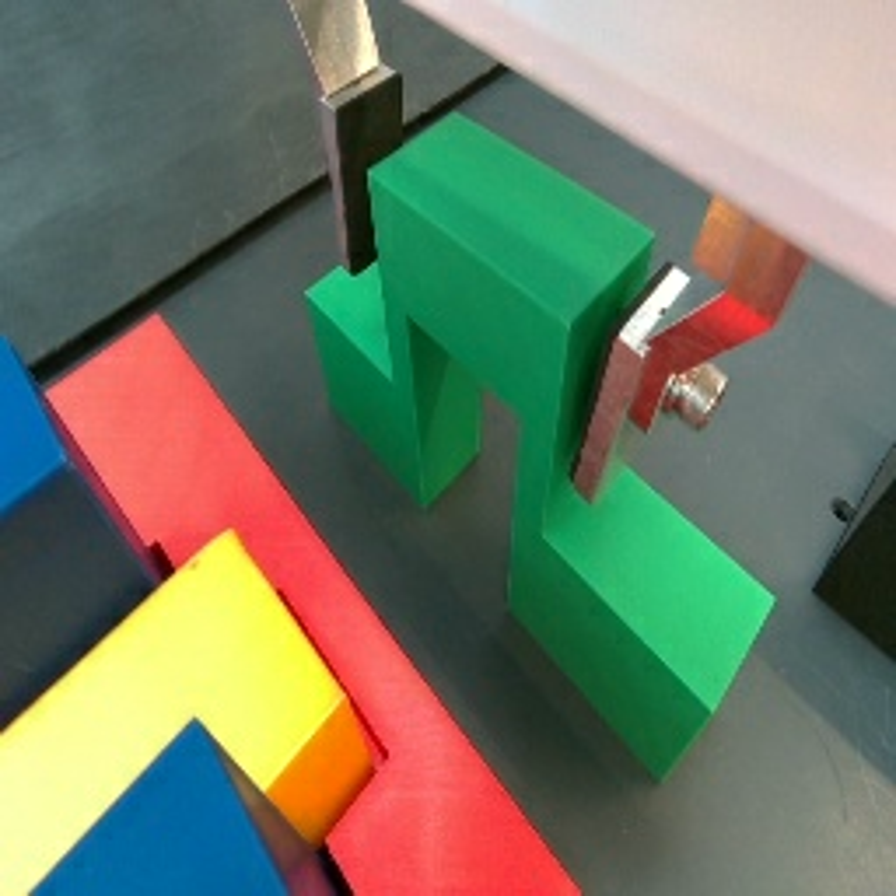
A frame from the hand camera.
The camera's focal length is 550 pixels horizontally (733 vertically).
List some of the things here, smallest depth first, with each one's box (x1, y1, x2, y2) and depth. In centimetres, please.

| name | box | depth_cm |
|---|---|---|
| blue block | [35, 721, 290, 896] | 5.6 |
| blue block | [0, 340, 158, 728] | 9.0 |
| yellow block | [0, 532, 371, 896] | 9.5 |
| red board | [49, 318, 578, 896] | 15.8 |

